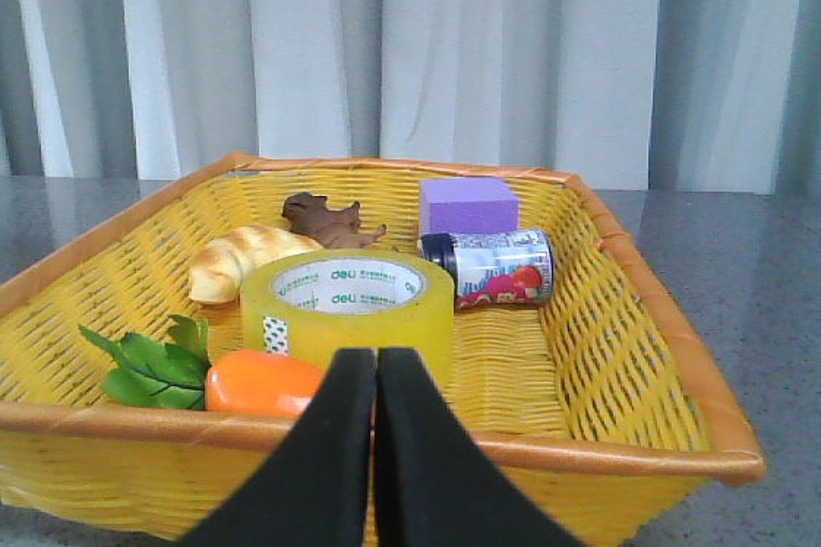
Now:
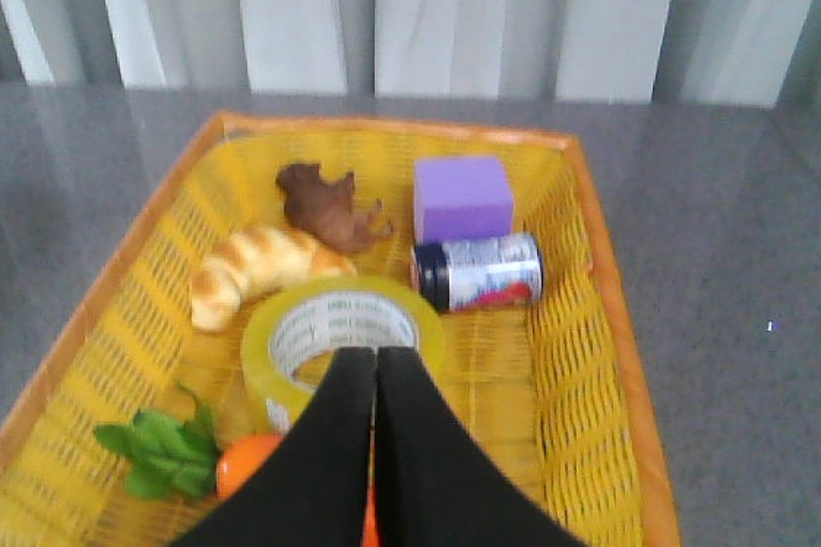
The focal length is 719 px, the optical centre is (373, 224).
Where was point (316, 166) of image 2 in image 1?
[322, 197]
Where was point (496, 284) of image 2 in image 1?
[505, 268]
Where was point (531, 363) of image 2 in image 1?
[548, 343]
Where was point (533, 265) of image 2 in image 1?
[542, 250]
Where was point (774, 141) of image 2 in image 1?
[774, 213]
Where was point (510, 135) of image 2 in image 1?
[510, 172]
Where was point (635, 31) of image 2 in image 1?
[625, 119]
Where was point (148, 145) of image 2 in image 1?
hidden
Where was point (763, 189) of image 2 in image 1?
[769, 241]
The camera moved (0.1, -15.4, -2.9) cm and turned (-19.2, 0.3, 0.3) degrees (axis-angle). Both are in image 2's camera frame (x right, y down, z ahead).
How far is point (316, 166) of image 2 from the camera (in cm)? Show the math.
Match in image 1: (322, 197)
Lens distortion: small
Without the rotation = (322, 197) rotated by (19.2, -0.3, -0.3) degrees = (314, -57)
Shift in y = -57 - 166 = -223 px
Pixels from centre = -57 - 224 = -281 px
Depth = (focal length * move down - pixels from centre * move ahead) / shift = (719 * (-15.4) - (-281) * (-2.9)) / (-223) = (-11072.6 - 814.9) / (-223) = -11887.5 / (-223) = 53.3 cm
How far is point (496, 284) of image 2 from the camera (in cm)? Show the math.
Match in image 1: (505, 268)
Lens distortion: small
Without the rotation = (505, 268) rotated by (19.2, -0.3, -0.3) degrees = (505, 21)
Shift in y = 21 - 284 = -263 px
Pixels from centre = 21 - 224 = -203 px
Depth = (focal length * move down - pixels from centre * move ahead) / shift = (719 * (-15.4) - (-203) * (-2.9)) / (-263) = (-11072.6 - 588.7) / (-263) = -11661.3 / (-263) = 44.3 cm
